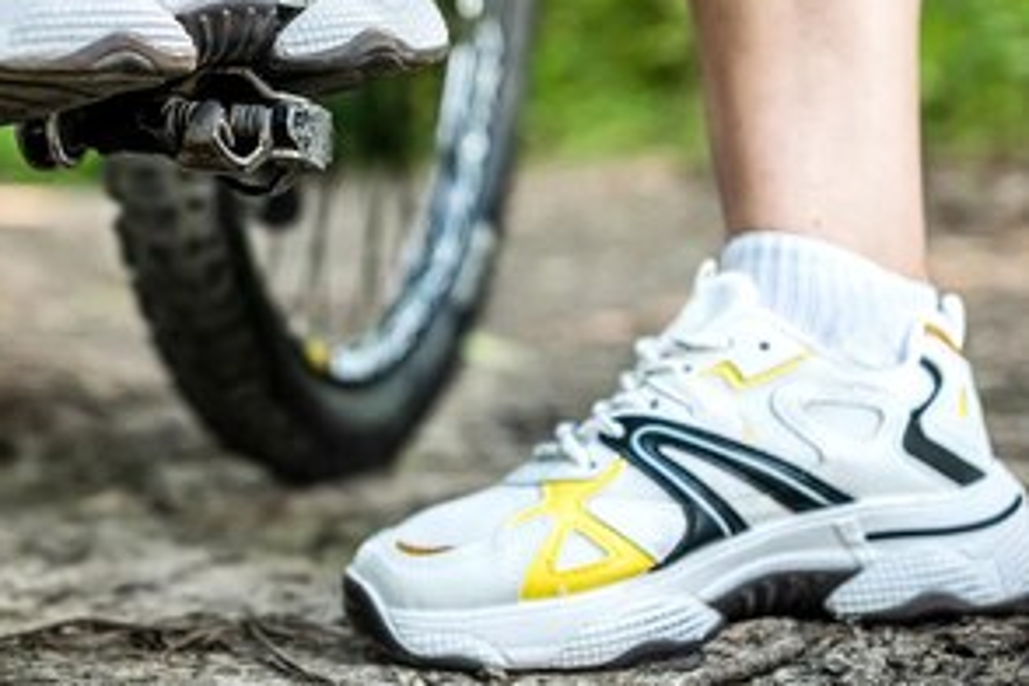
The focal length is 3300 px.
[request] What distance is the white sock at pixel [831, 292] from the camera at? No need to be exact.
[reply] Roughly 127 centimetres
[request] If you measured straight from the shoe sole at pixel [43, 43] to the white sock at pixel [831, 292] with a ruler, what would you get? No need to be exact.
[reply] Roughly 34 centimetres
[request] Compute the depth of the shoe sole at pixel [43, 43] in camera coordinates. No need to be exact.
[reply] Roughly 111 centimetres
